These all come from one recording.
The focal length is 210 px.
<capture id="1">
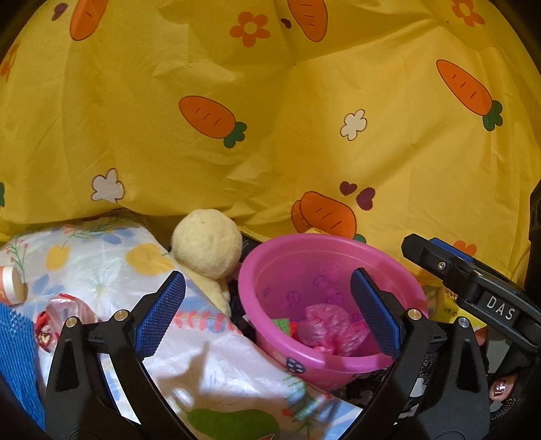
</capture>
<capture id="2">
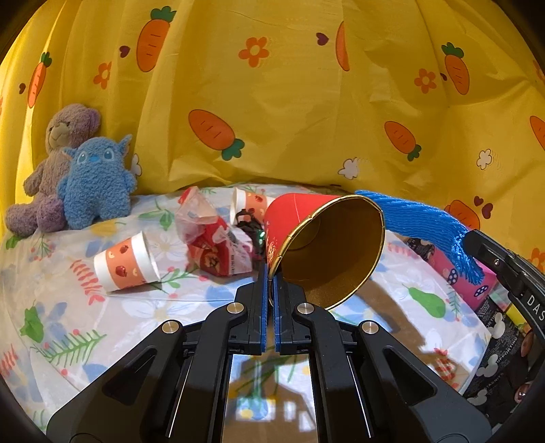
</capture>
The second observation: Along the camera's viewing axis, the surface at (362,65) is 42.5 centimeters out.
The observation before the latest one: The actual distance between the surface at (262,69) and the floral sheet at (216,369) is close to 53.3 centimeters.
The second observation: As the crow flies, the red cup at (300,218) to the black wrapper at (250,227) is 15.5 centimeters.
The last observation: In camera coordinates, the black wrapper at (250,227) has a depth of 25.4 centimeters.
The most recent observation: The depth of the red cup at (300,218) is 10.5 centimeters.
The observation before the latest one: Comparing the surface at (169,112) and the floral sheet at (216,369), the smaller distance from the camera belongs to the floral sheet at (216,369).
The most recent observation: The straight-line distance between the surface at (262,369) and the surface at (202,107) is 52.0 centimeters.
